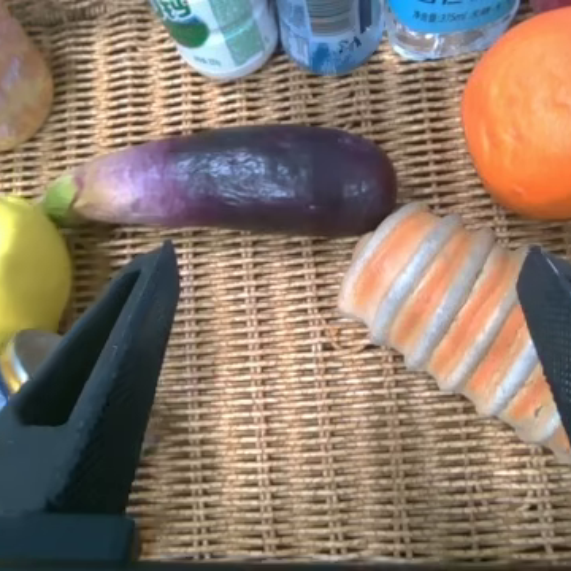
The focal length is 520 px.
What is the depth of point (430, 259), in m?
0.187
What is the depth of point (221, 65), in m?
0.239
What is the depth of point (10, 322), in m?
0.197
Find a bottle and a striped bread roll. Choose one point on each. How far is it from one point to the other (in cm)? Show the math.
Bottle: pixel (332, 29), depth: about 21.7 cm
Striped bread roll: pixel (430, 278), depth: about 18.5 cm
Difference in the image plane: about 11.2 cm
Depth difference = 21.7 - 18.5 = 3.2 cm
Total distance = sqrt(difference in the image plane^2 + depth difference^2) = sqrt(11.2^2 + 3.2^2) = 11.6 cm
